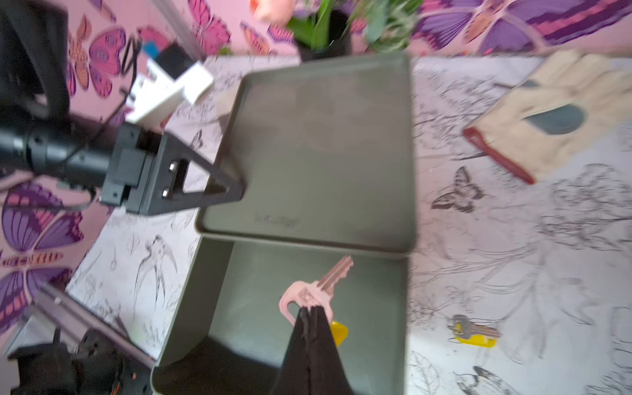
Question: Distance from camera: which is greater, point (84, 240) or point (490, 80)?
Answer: point (84, 240)

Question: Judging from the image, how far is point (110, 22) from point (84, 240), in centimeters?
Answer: 52.9

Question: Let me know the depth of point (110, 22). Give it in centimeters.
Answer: 56.0

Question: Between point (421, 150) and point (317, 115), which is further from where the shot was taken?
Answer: point (421, 150)

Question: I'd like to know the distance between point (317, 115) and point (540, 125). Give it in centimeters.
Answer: 39.4

